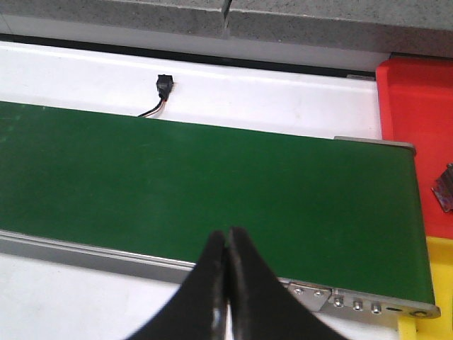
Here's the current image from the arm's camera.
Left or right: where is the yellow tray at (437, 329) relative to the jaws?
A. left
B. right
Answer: B. right
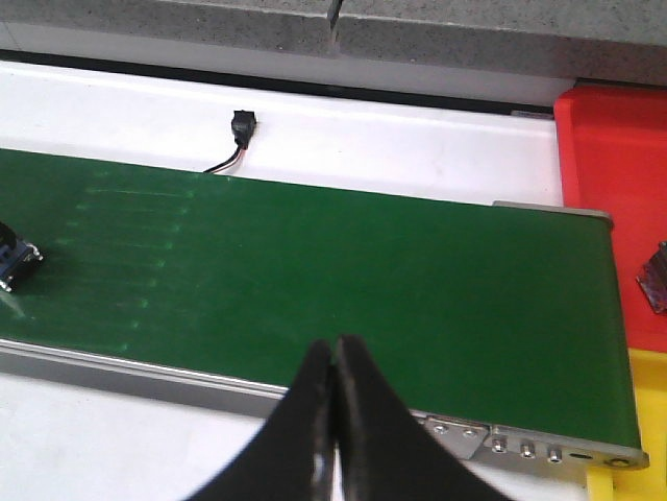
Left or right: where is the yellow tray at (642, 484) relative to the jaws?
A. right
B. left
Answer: A. right
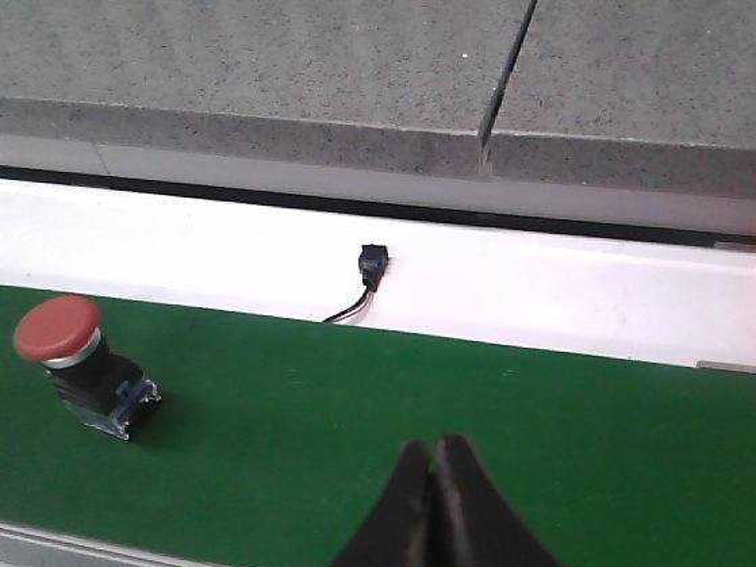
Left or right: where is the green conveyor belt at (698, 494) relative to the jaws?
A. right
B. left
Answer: A. right
